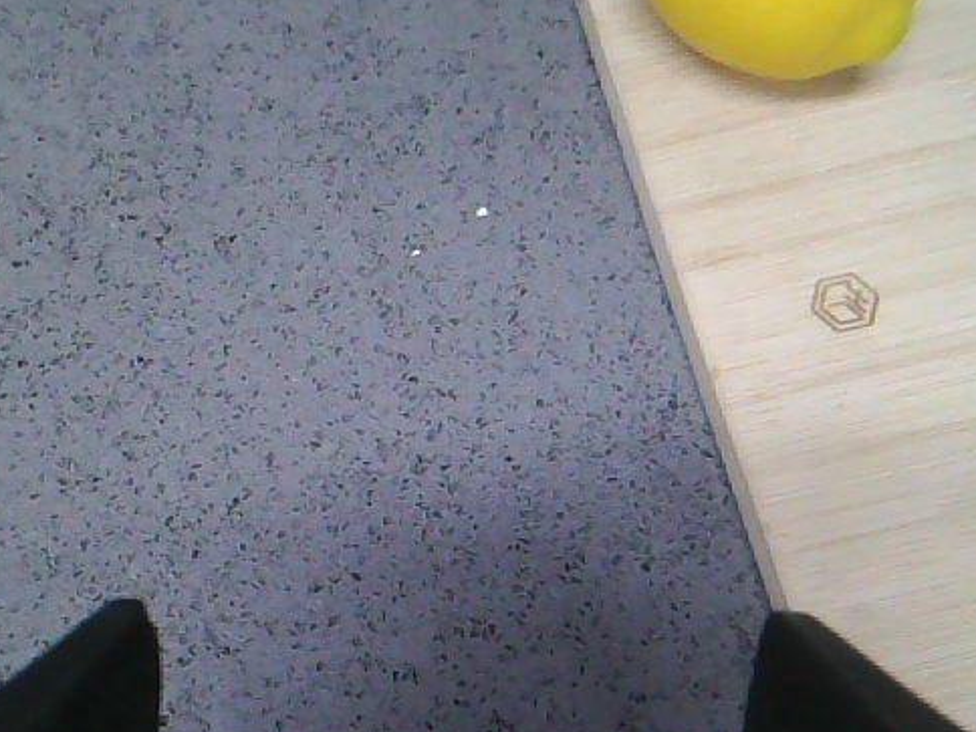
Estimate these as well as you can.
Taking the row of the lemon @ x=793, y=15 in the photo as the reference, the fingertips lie below it.
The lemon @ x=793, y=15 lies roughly 200 millimeters from the fingertips.
